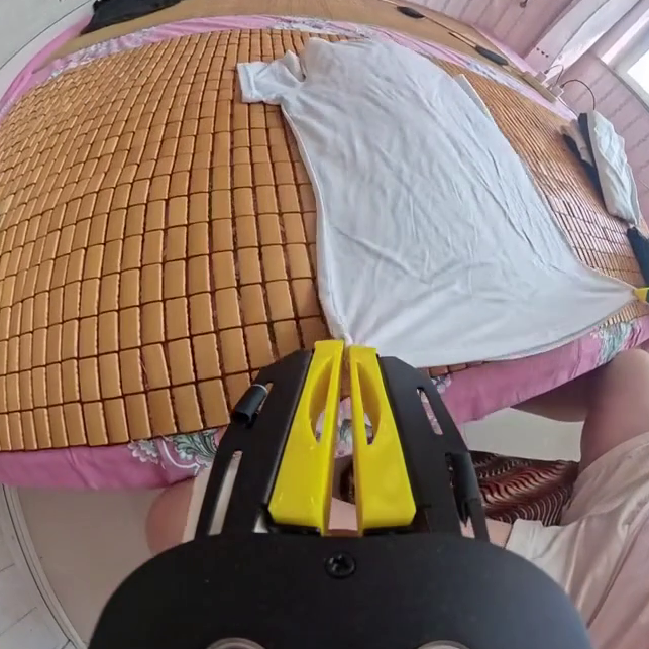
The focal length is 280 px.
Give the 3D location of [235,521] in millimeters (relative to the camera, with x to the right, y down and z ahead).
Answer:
(-22, 45, 55)

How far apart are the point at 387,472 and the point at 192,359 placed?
0.706 ft

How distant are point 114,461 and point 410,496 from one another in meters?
0.279

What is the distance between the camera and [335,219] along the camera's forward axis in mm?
301

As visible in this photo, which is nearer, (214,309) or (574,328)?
(214,309)

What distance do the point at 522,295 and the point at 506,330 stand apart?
70mm

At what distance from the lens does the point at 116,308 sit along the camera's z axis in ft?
0.772

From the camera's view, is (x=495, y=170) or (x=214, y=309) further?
(x=495, y=170)

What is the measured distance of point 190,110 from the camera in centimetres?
32.8

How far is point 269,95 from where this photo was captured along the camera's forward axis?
0.350 meters

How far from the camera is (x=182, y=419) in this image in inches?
8.62

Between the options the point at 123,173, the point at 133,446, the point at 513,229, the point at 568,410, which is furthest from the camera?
the point at 568,410

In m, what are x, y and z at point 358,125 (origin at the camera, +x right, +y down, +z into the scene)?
(0.044, -0.296, 0.363)

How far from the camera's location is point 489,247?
33.2 cm

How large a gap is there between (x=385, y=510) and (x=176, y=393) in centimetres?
22.0

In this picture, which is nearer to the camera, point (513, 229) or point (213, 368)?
point (213, 368)

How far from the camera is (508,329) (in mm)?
298

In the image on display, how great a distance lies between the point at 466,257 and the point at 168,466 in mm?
395

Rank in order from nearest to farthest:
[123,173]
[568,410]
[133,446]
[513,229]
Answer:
1. [133,446]
2. [123,173]
3. [513,229]
4. [568,410]

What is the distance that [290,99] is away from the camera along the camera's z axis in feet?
1.161

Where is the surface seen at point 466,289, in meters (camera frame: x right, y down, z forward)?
(0.165, -0.043, 0.304)

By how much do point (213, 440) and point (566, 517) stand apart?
0.462 m

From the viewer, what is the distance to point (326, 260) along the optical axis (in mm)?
280
